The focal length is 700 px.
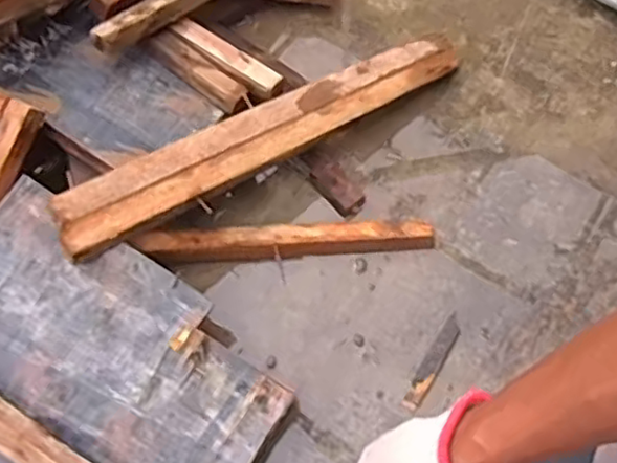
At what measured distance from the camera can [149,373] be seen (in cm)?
122.1

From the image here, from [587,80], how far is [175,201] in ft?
3.135

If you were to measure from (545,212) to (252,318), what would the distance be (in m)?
0.632

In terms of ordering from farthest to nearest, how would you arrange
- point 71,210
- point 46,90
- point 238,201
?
point 238,201 → point 46,90 → point 71,210

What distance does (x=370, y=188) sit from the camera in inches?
57.02

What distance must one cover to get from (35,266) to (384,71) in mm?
763

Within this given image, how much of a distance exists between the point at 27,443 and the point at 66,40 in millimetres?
741

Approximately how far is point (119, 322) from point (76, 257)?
13.2 cm

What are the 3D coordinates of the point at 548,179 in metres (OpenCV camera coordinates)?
(0.511, -0.111, 1.447)

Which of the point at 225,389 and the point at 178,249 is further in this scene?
the point at 178,249

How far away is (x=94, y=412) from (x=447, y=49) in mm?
1012

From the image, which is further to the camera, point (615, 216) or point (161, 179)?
point (615, 216)

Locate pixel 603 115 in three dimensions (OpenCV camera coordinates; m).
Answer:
(0.654, -0.256, 1.484)

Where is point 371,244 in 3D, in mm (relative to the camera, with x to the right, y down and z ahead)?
(127, 24, 1390)

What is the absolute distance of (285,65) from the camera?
1519 mm

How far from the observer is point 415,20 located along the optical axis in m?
1.590

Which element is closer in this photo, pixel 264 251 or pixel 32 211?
pixel 32 211

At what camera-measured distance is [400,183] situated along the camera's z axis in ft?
4.775

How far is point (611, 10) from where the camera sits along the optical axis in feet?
5.238

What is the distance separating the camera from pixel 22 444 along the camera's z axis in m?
1.098

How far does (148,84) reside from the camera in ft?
4.543

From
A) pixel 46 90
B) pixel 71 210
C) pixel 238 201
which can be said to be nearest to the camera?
pixel 71 210

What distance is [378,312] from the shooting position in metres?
1.363
